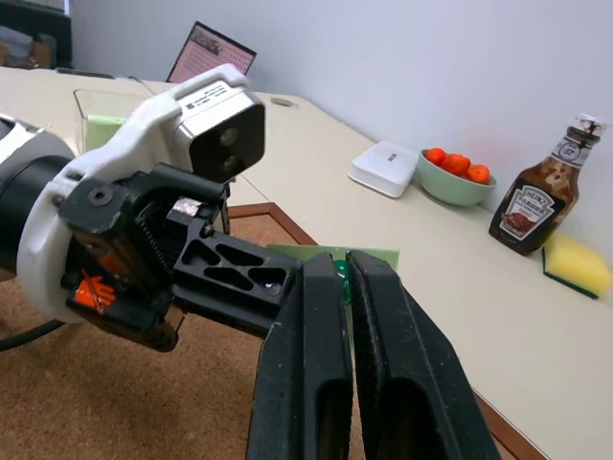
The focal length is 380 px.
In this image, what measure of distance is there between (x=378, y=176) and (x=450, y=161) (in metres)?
0.139

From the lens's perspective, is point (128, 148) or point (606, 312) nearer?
point (128, 148)

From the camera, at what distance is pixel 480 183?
0.612 meters

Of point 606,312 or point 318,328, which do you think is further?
point 606,312

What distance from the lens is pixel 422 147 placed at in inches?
28.64

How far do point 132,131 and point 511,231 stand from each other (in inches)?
21.23

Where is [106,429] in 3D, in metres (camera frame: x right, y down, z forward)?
(-0.091, 0.093, 0.175)

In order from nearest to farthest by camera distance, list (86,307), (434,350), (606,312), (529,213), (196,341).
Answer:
(434,350) → (86,307) → (196,341) → (606,312) → (529,213)

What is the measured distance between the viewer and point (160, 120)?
0.141m

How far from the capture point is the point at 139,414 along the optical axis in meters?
0.185

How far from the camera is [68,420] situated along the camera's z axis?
17.4 cm

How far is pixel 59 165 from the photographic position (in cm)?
13.9

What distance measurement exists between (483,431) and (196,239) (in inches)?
3.61

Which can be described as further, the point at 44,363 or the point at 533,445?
the point at 533,445

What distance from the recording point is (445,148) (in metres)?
0.694

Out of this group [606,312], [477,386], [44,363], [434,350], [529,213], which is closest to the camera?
[434,350]

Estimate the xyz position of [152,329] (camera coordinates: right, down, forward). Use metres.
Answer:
(-0.045, 0.030, 0.115)

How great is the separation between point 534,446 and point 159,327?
0.267m

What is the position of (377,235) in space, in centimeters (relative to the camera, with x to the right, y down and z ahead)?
(9.2, 0.5, 45.0)

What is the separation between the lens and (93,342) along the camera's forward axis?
211 mm

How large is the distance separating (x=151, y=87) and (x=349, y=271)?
71.0 cm

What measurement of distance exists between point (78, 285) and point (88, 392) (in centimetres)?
9.9

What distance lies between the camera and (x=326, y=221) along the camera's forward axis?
0.438 metres
